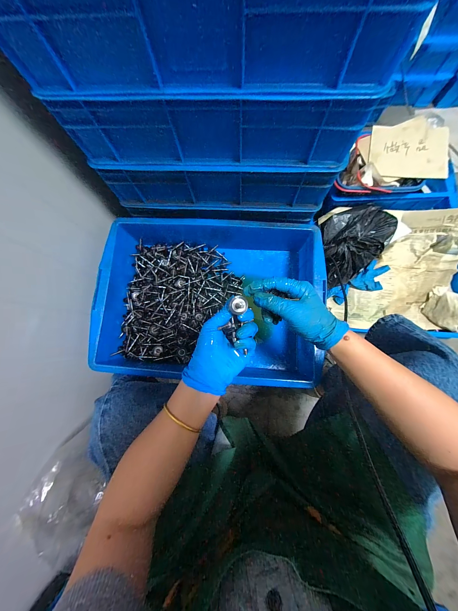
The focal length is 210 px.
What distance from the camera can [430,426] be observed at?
0.748ft

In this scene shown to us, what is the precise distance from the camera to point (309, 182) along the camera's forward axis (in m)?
0.421

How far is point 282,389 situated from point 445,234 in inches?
27.24

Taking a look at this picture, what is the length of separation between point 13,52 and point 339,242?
0.625 m

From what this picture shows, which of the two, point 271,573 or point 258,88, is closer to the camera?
point 271,573

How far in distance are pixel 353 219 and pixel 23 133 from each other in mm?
742

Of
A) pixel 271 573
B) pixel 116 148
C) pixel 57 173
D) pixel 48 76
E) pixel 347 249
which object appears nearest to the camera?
pixel 271 573

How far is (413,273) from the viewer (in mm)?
634

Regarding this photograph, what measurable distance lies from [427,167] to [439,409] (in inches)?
26.51

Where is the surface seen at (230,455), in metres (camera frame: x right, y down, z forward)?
(0.003, 0.245, 0.336)

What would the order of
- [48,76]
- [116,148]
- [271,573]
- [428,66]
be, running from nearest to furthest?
1. [271,573]
2. [48,76]
3. [116,148]
4. [428,66]

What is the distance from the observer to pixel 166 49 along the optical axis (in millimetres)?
235

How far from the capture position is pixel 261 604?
0.183 metres

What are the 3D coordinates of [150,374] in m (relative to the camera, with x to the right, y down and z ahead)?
(-0.173, 0.152, 0.457)

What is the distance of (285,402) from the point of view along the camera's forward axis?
720 mm

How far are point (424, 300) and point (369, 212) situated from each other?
0.366 m

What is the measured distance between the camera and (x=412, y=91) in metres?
0.822

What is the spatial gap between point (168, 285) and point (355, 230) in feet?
1.650

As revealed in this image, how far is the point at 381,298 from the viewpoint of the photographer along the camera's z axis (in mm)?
616

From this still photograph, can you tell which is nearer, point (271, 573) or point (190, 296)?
point (271, 573)

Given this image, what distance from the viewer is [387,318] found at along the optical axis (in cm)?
44.9

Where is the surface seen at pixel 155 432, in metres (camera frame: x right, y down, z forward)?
(-0.099, 0.172, 0.279)

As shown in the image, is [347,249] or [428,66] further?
[428,66]
